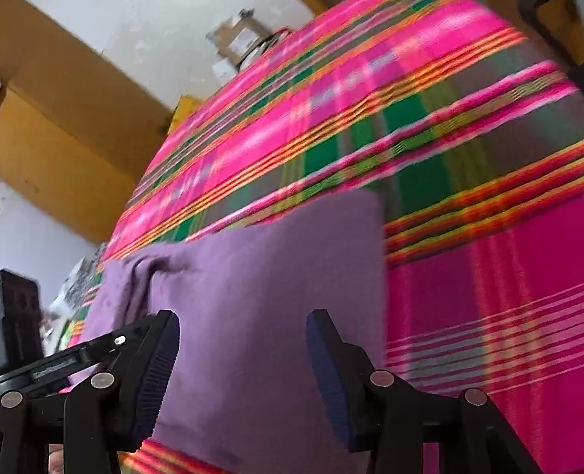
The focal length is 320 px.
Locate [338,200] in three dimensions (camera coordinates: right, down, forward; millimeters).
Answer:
(28, -22, 196)

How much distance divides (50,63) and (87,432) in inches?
67.89

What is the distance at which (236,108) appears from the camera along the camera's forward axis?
514mm

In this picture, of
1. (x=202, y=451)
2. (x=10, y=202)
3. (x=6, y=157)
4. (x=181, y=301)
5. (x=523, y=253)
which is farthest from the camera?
(x=10, y=202)

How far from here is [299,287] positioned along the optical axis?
0.18 metres

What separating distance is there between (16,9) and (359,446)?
2.07 meters

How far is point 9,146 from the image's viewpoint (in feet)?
3.36

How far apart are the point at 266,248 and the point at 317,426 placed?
116 millimetres

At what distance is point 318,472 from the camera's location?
4.66 inches

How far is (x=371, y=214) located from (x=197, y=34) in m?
1.53

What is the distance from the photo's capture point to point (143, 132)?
1446 millimetres

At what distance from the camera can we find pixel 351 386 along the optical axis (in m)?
0.08

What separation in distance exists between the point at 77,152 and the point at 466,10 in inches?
57.98

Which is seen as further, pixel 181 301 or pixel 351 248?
pixel 181 301

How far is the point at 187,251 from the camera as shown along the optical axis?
0.965 feet

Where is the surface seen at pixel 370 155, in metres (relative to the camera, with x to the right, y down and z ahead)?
(0.057, -0.058, 0.224)

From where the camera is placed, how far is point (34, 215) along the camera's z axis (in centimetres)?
153.6

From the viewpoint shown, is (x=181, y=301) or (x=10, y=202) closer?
(x=181, y=301)

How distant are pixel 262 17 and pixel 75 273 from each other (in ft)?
5.38

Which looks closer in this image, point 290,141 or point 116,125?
point 290,141

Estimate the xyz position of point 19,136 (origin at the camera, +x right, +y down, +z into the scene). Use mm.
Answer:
(-1206, -462, 1016)

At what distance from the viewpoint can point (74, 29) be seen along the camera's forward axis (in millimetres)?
1180

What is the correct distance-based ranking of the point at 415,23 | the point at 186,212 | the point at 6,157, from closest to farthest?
the point at 415,23 → the point at 186,212 → the point at 6,157
